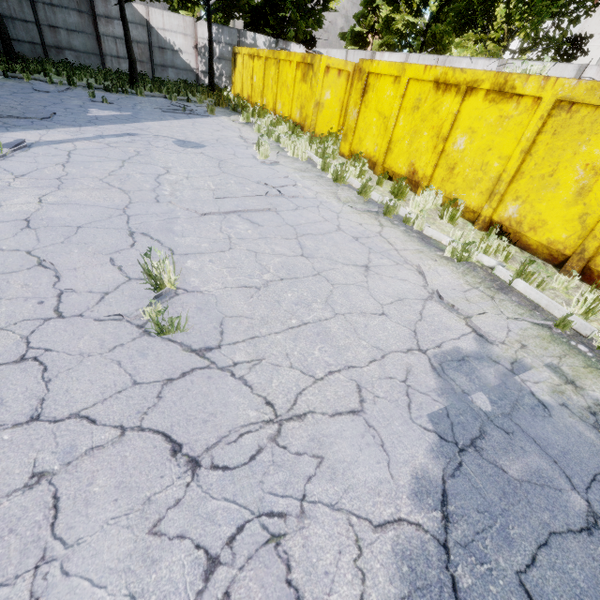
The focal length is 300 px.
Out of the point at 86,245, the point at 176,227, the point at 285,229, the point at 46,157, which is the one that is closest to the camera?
the point at 86,245

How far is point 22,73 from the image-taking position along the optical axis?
11984mm

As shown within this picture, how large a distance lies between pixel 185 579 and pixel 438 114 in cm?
864

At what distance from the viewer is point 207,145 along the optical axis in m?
8.41

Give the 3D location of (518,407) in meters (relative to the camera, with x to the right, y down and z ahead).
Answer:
(1.95, 0.95, 2.67)

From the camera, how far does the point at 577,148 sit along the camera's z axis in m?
4.80

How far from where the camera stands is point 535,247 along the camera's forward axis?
5.59m

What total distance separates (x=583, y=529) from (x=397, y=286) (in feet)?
8.84

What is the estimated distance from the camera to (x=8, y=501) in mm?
1587

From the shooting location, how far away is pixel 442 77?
21.6ft

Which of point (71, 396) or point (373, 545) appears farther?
point (71, 396)

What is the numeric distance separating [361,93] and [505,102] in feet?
15.1

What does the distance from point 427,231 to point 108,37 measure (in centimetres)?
2447

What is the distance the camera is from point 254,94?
16.4 m

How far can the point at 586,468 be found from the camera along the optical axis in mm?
2293

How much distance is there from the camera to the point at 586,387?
9.89 ft

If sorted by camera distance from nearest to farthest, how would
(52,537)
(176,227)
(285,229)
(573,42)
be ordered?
(52,537)
(176,227)
(285,229)
(573,42)

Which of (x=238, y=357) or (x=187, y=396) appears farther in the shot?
(x=238, y=357)

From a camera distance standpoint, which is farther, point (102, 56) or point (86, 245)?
point (102, 56)

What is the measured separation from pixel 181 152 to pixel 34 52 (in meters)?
19.7

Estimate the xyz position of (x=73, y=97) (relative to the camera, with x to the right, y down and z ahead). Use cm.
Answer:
(-828, -743, 1098)

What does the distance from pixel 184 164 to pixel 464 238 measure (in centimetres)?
613

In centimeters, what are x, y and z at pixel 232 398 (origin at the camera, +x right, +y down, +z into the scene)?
(-51, 75, 228)
